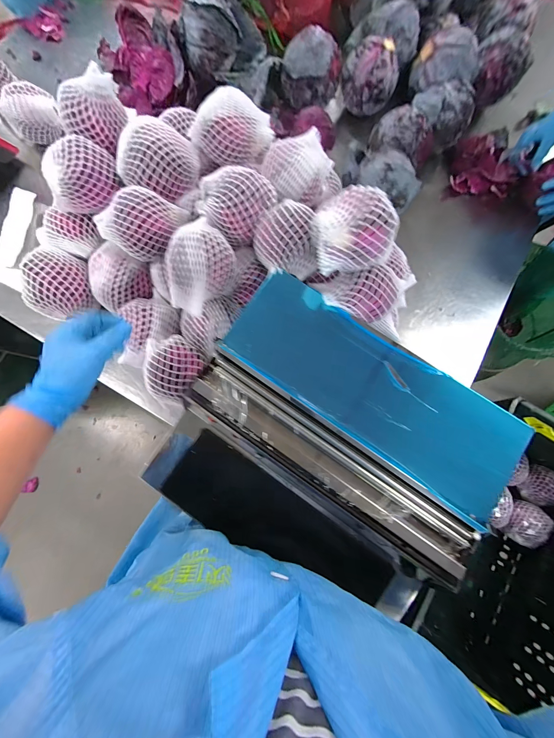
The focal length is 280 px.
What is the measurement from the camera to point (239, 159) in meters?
0.578

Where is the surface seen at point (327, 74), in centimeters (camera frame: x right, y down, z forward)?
(12.3, -72.2, 68.2)

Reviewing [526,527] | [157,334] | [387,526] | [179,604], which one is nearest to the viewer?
[179,604]

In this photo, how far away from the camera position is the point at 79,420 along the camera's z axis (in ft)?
4.275

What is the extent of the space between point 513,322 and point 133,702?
1425mm

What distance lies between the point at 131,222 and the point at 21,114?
55.3 centimetres

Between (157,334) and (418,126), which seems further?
(418,126)

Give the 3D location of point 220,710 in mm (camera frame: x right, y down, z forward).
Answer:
(-31, 188, 153)

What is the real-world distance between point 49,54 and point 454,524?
1567 millimetres

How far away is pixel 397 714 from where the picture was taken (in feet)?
0.653

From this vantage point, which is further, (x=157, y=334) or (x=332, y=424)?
(x=157, y=334)

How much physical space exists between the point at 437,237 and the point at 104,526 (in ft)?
5.407

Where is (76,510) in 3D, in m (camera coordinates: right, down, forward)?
(-0.887, 0.624, 1.227)

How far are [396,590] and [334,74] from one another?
112.0 centimetres

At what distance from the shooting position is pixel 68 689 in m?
0.156

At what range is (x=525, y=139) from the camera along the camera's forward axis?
0.679 m

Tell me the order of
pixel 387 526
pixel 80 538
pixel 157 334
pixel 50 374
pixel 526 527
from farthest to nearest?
1. pixel 80 538
2. pixel 526 527
3. pixel 157 334
4. pixel 387 526
5. pixel 50 374

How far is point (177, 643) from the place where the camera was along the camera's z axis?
18.8cm

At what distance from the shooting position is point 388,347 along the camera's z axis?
46.0 centimetres

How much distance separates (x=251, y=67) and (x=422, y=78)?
459 mm

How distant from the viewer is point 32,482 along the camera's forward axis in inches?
48.76

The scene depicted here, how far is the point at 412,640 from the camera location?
0.927 ft

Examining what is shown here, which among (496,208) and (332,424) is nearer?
(332,424)
